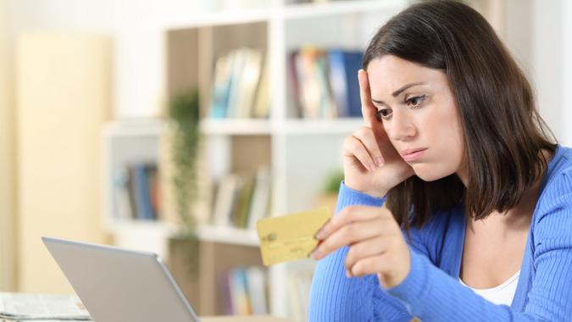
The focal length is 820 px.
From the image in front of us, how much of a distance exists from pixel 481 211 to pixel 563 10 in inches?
57.0

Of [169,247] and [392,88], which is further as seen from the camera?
[169,247]

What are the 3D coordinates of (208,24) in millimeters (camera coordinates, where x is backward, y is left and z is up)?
(-3705, 351, 612)

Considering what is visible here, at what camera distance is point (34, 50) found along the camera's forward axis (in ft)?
14.1

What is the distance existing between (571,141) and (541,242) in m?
1.37

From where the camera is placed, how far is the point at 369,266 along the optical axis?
3.20 ft

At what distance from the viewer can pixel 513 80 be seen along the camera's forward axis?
4.65 ft

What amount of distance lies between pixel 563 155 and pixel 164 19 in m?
3.36

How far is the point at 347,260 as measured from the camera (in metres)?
0.99

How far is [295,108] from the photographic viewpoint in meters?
3.39

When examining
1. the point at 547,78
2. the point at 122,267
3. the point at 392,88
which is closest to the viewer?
the point at 122,267

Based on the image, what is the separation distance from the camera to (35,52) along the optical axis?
4301 mm

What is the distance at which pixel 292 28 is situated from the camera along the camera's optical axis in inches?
132

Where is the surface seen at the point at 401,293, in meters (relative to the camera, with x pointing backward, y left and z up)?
(-1.01, -0.14, -0.16)

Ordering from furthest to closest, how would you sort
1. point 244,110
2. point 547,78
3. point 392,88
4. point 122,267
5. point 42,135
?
point 42,135, point 244,110, point 547,78, point 392,88, point 122,267

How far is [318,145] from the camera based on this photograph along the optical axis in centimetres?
341

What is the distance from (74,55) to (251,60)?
124 centimetres

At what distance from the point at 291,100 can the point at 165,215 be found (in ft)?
3.05

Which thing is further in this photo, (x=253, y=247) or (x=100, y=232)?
(x=100, y=232)

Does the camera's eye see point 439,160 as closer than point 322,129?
Yes

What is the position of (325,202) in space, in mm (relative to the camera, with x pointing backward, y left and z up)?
(-3180, -154, -159)

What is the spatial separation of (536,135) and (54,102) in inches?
131

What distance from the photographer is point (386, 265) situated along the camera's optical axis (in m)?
0.98
